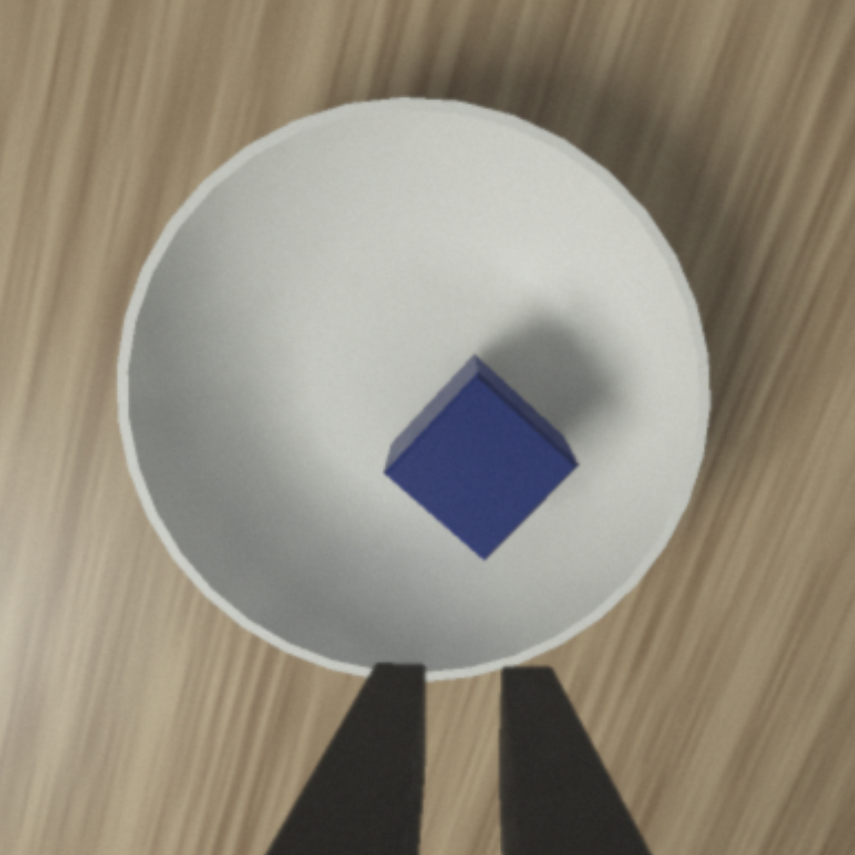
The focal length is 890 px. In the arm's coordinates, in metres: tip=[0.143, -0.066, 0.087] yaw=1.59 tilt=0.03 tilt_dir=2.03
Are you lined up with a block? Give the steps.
Block: at (479, 459)
Spot straight below the gripper: (455, 461)
Gap right in the image: about 0.007 m
Gap up in the image: about 0.000 m
Image right, in the arm's axes = (cos(yaw), sin(yaw)) = (cos(1.59), sin(1.59)) = (-0.019, 1.000)
Image up, in the arm's axes = (-sin(yaw), cos(yaw)) = (-1.000, -0.019)
Move = gap right * image right + gap up * image up = 0.007 * (-0.019, 1.000) + 0.000 * (-1.000, -0.019) = (0.000, 0.007) m
Goal = tip + move = (0.143, -0.066) + (0.000, 0.007) = (0.143, -0.059) m
Length of the move = sqrt(0.000^2 + 0.007^2) = 0.007 m
Lined up (within 0.02 m)? 0.007 < 0.02, so yes
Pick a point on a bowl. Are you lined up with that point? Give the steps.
Bowl: at (362, 335)
Spot straight below the gripper: (455, 461)
Gap right in the image: about -0.029 m
Gap up in the image: about 0.030 m
Image right, in the arm's axes = (cos(yaw), sin(yaw)) = (cos(1.59), sin(1.59)) = (-0.019, 1.000)
Image up, in the arm's axes = (-sin(yaw), cos(yaw)) = (-1.000, -0.019)
Move = gap right * image right + gap up * image up = -0.029 * (-0.019, 1.000) + 0.030 * (-1.000, -0.019) = (-0.029, -0.030) m
Goal = tip + move = (0.143, -0.066) + (-0.029, -0.030) = (0.114, -0.096) m
Length of the move = sqrt((-0.029)^2 + (-0.030)^2) = 0.042 m
Lined up (within 0.02 m)? 0.042 >= 0.02, so no
